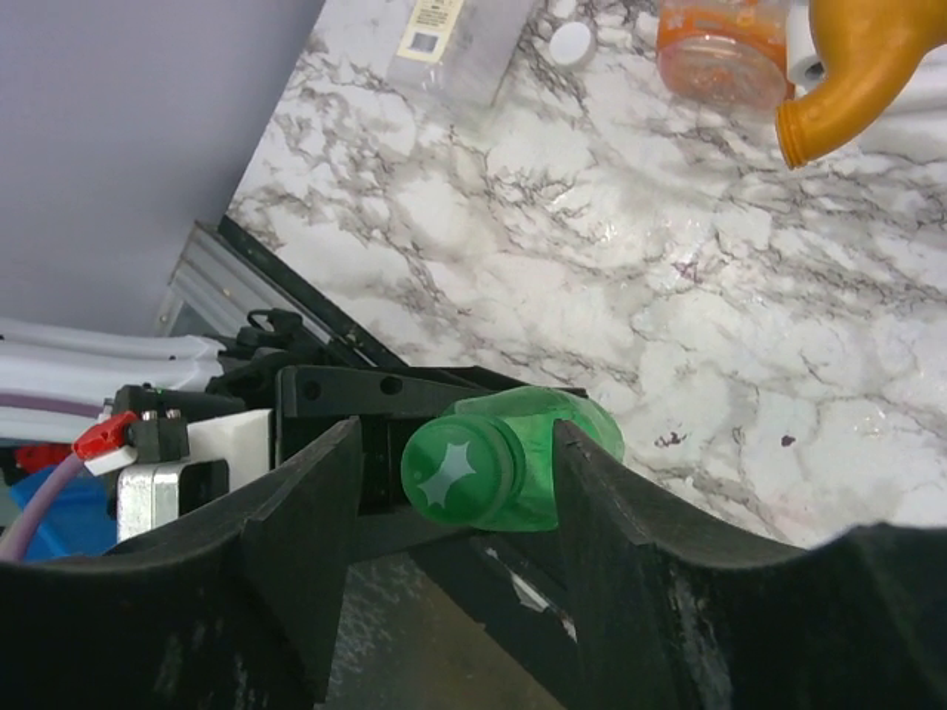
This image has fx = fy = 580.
- The green bottle — depth, in centimetres? Tell me briefly.
- 15.3 centimeters from the camera.
- How big is the sideways gap from the hand to the green bottle, and which way, in centimetres? Tell me briefly.
- 0.6 centimeters right or so.
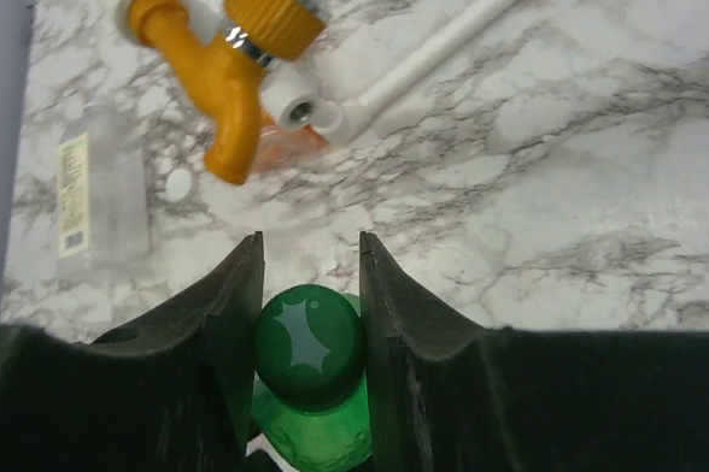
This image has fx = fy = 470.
- The green bottle — depth, in centimetres? Tell me briefly.
- 11.9 centimeters from the camera.
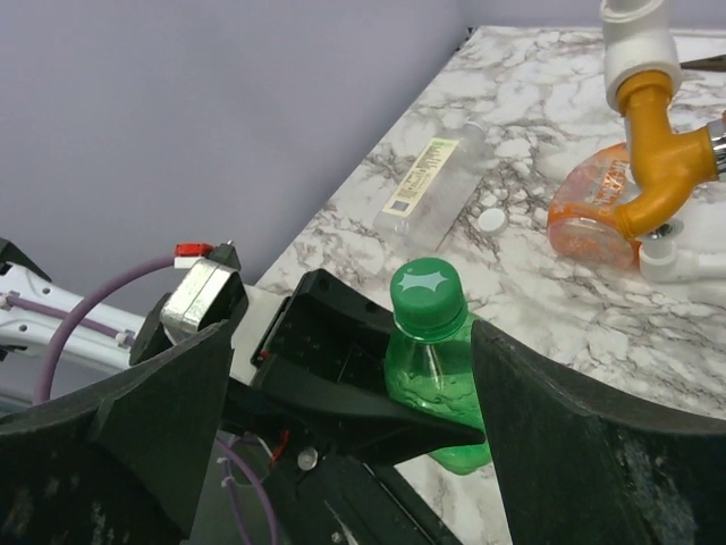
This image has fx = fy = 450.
- The green cap — depth, in centimetres? Tell me briefly.
- 17.7 centimeters from the camera.
